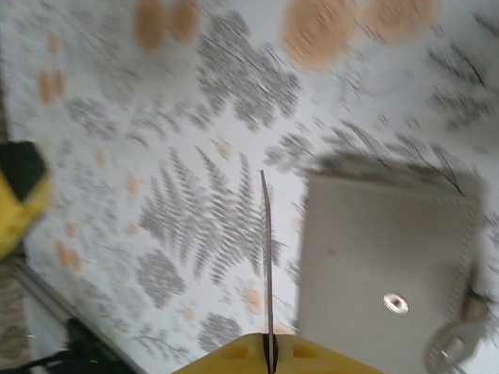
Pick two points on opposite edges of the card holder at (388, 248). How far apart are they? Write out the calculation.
Physical span ≈ 8.4 cm
Opposite edges: (299, 286), (465, 299)
Apparent span = √((465 − 299)² + (299 − 286)²) = 167 px
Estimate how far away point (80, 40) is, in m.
0.336
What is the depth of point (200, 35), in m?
0.233
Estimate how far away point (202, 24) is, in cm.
23.1
